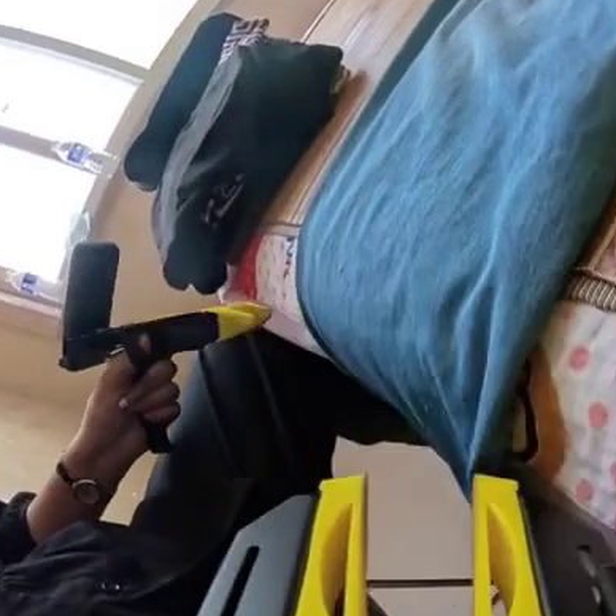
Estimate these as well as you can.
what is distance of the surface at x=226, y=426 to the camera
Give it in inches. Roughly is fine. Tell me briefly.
22 inches or so.
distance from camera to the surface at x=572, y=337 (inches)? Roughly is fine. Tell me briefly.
Maybe 7 inches.
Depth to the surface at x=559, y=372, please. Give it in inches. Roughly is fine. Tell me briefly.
About 7 inches.
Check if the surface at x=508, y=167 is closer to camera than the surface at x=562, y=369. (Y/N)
N
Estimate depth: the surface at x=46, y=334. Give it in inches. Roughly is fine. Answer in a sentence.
It's roughly 71 inches from the lens.
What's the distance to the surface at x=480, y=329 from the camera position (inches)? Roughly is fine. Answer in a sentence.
The depth is 8 inches.
